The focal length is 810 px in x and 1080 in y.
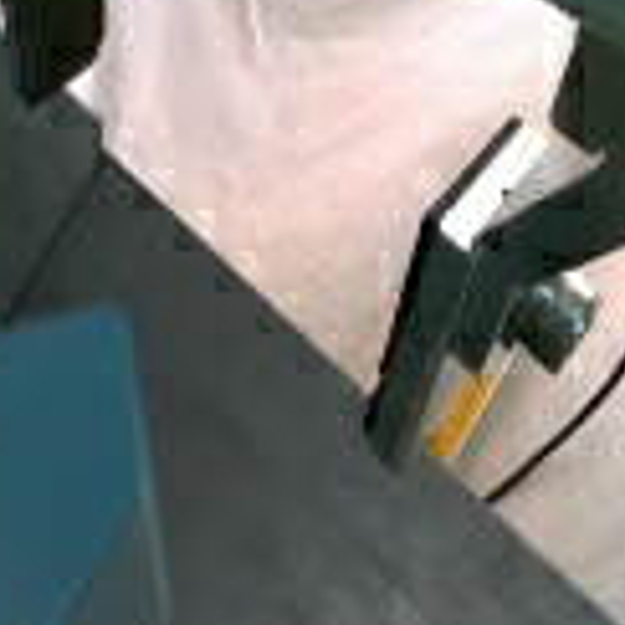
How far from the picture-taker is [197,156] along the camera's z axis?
29.50 inches

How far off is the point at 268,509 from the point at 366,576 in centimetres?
6.0

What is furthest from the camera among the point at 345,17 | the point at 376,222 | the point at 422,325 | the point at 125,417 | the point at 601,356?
the point at 345,17

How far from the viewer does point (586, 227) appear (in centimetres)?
10.2

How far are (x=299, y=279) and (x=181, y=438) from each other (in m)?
0.231

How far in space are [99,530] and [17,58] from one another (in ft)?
0.222

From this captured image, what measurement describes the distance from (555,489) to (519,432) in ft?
0.122

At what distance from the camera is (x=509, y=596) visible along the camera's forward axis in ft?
1.492

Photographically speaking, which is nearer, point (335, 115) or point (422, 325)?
point (422, 325)

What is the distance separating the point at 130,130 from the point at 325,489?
1.362 ft

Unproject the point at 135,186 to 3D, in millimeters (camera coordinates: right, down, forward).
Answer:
(-137, -74, 618)

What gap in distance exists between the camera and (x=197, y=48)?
77.5cm

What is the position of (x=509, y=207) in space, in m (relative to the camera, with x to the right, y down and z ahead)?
(0.024, -0.010, 0.109)

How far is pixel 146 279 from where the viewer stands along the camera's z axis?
21.88 inches

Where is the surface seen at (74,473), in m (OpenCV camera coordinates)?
(-0.040, 0.021, 0.132)

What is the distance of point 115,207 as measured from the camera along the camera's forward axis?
0.597 m

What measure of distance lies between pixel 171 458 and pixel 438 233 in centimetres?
38.0

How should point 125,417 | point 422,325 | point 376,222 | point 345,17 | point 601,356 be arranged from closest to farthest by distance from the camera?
1. point 422,325
2. point 125,417
3. point 601,356
4. point 376,222
5. point 345,17

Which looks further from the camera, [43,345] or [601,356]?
[601,356]

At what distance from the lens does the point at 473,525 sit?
47.9 cm

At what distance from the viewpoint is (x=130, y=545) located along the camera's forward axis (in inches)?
5.21

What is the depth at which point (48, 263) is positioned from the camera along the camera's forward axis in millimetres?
552

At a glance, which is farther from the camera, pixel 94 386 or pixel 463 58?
pixel 463 58
